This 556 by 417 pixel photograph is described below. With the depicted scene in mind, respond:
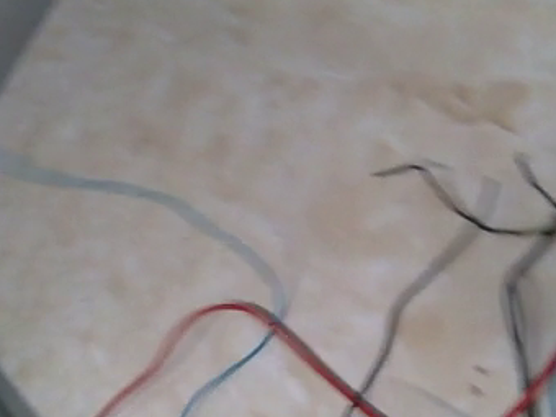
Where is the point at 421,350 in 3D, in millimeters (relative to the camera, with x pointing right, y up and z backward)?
(62, -62, -273)

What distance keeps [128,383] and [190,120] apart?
0.591 ft

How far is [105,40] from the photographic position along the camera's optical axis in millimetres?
576

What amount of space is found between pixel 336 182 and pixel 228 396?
0.126 metres

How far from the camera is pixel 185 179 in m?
0.425

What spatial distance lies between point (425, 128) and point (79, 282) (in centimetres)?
26.1

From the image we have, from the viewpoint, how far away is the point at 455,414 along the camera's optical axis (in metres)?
0.251

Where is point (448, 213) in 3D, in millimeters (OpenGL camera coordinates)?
(79, -2, -295)

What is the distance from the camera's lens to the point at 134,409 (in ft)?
1.191

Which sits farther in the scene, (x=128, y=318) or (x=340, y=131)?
(x=128, y=318)

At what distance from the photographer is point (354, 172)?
340 millimetres

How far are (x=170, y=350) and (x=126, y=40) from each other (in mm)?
294

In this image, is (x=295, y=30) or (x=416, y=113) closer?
(x=416, y=113)

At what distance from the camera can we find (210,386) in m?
0.337

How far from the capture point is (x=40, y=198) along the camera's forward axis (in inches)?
20.84

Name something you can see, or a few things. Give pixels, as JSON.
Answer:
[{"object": "pale blue cable", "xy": [110, 185]}]

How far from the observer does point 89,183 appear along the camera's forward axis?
19.47 inches
